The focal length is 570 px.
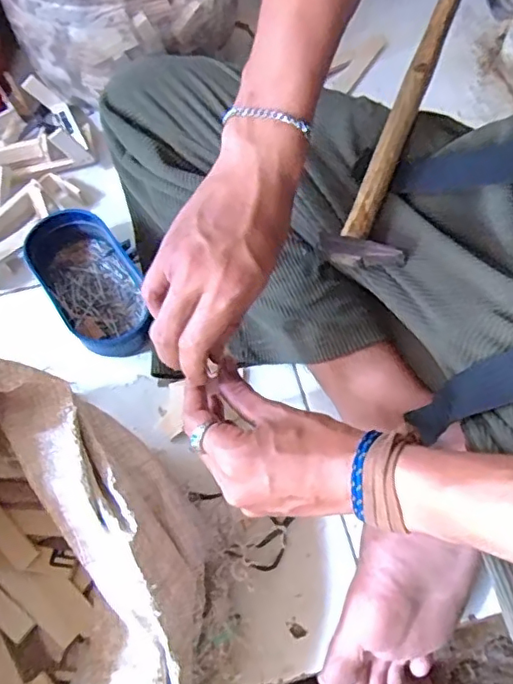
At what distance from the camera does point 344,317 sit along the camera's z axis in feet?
1.572

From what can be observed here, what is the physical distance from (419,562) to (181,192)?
1.151 feet

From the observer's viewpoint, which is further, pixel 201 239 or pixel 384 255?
pixel 384 255

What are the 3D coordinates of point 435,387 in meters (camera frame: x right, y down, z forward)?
(0.146, 0.037, 0.463)

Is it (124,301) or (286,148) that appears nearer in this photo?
(286,148)

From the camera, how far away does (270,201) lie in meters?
0.360

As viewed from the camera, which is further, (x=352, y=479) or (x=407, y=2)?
(x=407, y=2)

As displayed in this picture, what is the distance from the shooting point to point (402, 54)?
67.4 centimetres

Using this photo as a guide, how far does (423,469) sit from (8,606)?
1.099ft

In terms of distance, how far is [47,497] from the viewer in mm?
388

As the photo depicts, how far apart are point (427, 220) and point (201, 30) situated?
1.048ft

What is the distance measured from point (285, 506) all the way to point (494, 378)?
15.2 centimetres

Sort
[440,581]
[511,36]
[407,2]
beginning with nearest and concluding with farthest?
[440,581] < [511,36] < [407,2]

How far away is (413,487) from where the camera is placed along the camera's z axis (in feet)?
1.026

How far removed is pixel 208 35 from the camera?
0.578 meters

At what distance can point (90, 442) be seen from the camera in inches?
15.95

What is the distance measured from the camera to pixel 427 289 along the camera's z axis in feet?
1.341

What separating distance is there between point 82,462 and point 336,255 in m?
0.236

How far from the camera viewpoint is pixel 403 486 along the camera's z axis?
318 millimetres

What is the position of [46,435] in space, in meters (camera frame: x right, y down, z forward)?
(-0.150, 0.067, 0.405)

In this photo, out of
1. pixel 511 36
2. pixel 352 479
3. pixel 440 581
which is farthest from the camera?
pixel 511 36

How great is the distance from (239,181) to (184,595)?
274 millimetres

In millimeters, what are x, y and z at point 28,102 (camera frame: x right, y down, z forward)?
(-260, -274, 647)
